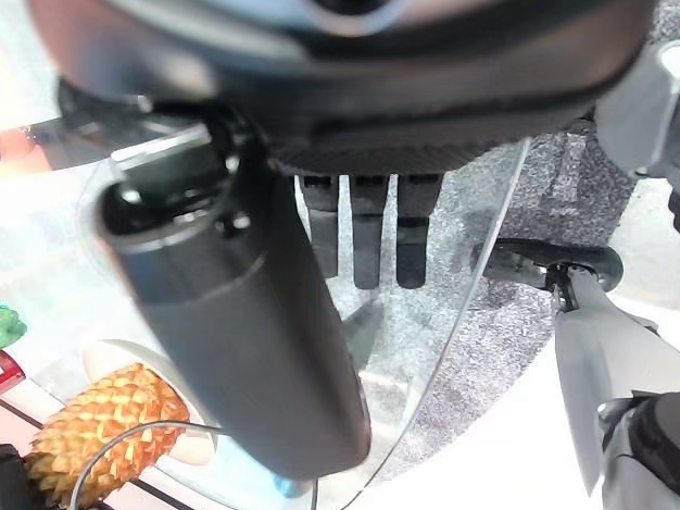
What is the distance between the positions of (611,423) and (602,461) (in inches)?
1.00

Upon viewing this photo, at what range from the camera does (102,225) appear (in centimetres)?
4.8

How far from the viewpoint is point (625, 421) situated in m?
0.20

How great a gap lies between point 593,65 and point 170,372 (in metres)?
0.35

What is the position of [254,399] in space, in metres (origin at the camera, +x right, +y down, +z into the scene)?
(-0.017, 0.029, 0.065)

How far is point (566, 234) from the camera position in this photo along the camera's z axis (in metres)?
0.51

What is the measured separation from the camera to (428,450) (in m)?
0.77

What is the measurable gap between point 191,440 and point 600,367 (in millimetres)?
394

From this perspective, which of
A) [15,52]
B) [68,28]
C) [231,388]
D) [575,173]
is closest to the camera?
[68,28]

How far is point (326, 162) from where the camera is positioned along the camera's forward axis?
6.5 cm

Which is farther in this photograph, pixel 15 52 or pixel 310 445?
pixel 15 52

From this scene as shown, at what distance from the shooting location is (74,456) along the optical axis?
0.26m

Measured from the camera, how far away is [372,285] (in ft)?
0.55

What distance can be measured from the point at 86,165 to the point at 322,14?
0.30m

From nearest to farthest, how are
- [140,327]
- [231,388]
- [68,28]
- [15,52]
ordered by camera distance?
[68,28], [231,388], [15,52], [140,327]

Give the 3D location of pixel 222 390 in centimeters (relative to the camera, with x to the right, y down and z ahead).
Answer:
(-2.3, 2.7, 6.3)

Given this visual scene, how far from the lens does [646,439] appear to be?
18.4 cm

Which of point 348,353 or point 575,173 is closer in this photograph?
point 348,353

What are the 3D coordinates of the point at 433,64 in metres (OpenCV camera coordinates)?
(0.012, -0.024, 0.042)

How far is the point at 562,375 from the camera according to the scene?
0.29 metres

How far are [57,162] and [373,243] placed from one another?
0.896 ft

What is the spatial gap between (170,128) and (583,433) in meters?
0.31

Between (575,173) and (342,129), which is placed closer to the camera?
(342,129)
